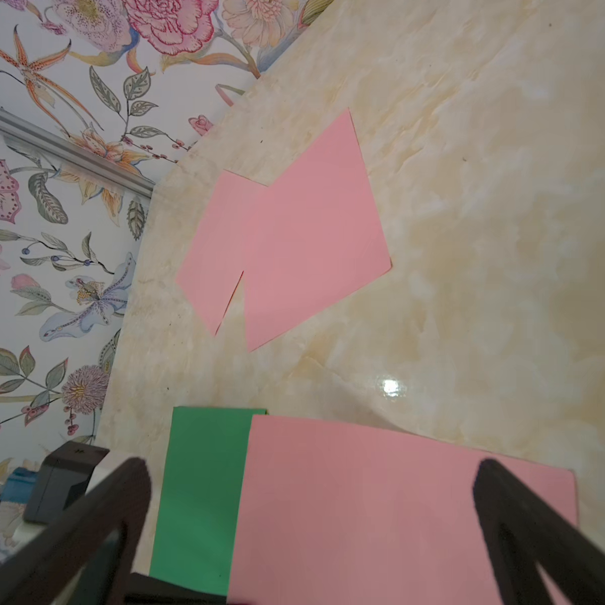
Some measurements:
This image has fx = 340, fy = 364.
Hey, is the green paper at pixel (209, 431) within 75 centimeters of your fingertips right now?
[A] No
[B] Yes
[B]
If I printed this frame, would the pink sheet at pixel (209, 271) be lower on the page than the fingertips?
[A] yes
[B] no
[B]
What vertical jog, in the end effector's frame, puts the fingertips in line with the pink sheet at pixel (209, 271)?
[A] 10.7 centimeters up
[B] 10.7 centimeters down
[B]
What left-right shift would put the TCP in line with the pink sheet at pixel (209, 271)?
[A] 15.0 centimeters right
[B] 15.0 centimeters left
[B]
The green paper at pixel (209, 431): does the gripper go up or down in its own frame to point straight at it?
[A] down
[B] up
[A]
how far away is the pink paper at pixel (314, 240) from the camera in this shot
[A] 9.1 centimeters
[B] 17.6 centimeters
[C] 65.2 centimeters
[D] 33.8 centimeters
[D]
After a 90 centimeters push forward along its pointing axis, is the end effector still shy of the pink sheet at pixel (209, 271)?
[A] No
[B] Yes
[A]
